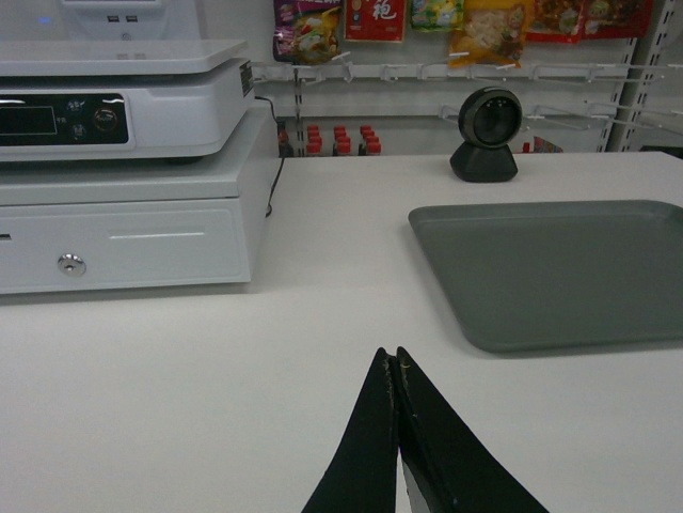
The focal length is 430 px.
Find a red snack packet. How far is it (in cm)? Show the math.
Location: (372, 18)
Edge pixels: (346, 19), (404, 21)
Size in the image = sqrt((404 - 346)**2 + (21 - 19)**2) = 58 px
Physical size ~ 14.4 cm
Depth = focal length * physical size / size in the image = 430 * 14.4 / 58 = 106.8 cm
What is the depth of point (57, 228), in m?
0.350
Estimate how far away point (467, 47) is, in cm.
110.5
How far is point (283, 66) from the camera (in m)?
1.136
